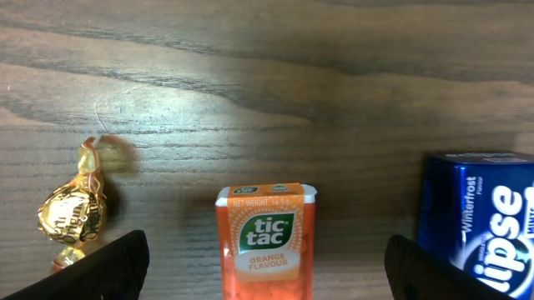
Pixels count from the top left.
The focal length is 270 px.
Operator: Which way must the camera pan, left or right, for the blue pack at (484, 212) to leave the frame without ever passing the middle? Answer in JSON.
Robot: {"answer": "left"}
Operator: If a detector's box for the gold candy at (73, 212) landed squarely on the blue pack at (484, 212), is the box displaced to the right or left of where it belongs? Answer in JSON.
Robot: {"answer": "right"}
